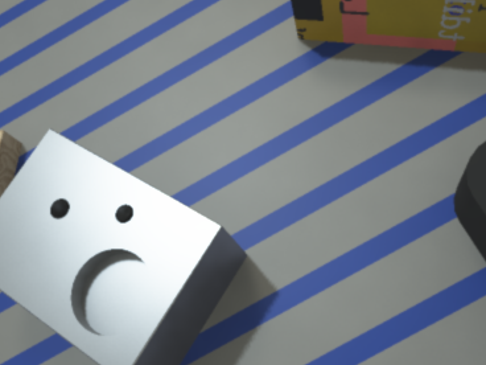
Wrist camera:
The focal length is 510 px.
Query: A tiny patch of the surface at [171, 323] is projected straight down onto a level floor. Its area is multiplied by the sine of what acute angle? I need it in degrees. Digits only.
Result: 0
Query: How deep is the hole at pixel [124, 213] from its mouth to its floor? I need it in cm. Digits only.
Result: 1
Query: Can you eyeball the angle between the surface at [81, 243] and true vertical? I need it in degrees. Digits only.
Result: 90
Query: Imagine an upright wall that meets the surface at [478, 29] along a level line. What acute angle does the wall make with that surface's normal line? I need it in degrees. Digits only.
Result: 90
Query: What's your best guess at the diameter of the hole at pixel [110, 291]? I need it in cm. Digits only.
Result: 3
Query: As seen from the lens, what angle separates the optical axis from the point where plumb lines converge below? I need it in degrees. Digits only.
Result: 26
